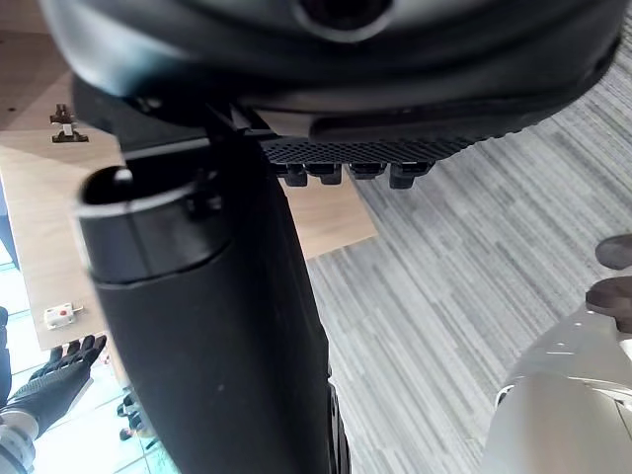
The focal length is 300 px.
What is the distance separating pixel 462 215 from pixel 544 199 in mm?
182

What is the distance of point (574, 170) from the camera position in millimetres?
580

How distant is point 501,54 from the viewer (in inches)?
1.85

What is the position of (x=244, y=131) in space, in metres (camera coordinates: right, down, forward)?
(-0.017, -0.023, 0.063)

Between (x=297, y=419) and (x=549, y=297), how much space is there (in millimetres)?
797

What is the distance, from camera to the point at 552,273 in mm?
649

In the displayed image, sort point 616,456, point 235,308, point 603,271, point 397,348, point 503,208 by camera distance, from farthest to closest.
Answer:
1. point 397,348
2. point 503,208
3. point 603,271
4. point 616,456
5. point 235,308

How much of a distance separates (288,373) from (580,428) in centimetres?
28.1

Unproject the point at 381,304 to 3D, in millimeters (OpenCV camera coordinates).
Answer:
(220, 235, 1093)

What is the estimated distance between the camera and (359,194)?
1.046m

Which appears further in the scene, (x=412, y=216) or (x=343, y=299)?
(x=343, y=299)

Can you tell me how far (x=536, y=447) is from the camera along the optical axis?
216 millimetres

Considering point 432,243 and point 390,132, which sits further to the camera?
point 432,243

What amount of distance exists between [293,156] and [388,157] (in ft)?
0.108

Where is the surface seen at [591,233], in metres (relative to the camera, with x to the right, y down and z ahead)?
(0.530, -0.014, 0.581)

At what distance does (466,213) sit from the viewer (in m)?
0.769

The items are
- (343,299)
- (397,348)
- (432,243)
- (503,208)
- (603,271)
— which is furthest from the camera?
(343,299)

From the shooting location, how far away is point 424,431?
42.11 inches

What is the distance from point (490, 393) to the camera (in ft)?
2.725

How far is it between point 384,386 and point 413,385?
167 millimetres

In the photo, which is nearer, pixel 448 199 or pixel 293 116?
pixel 293 116

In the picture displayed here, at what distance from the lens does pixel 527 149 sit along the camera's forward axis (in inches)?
24.90

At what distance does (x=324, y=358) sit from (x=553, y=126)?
734 millimetres
